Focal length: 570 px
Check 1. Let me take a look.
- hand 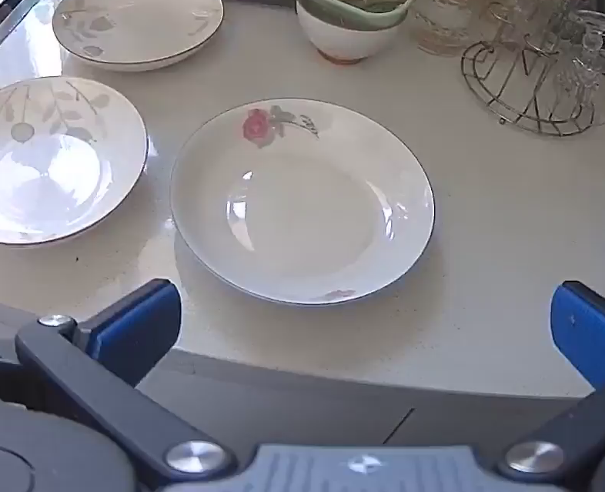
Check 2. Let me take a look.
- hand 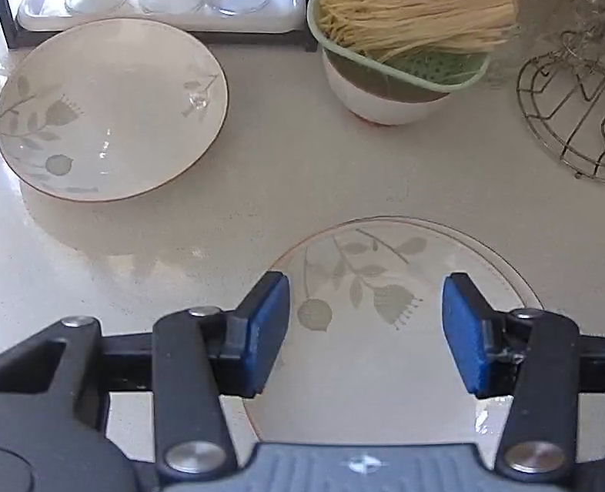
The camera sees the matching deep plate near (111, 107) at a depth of 441 millimetres.
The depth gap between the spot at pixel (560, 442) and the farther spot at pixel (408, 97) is 328 millimetres.
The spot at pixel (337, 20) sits 394 millimetres from the camera.
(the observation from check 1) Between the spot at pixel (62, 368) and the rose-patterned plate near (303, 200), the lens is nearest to the spot at pixel (62, 368).
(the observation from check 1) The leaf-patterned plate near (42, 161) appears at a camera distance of 456 millimetres.
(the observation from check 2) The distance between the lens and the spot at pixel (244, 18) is 475 millimetres.
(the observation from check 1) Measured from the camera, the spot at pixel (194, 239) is 409 millimetres away.
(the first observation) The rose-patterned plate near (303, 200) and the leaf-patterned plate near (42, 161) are 226 millimetres apart.
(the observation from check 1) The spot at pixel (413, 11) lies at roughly 599 millimetres from the camera.
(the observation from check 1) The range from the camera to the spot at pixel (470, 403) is 396 millimetres.
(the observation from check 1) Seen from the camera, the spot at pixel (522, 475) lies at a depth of 61 millimetres.
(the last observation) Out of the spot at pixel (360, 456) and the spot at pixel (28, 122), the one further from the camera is the spot at pixel (28, 122).
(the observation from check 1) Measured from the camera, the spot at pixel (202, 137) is 456 millimetres away.
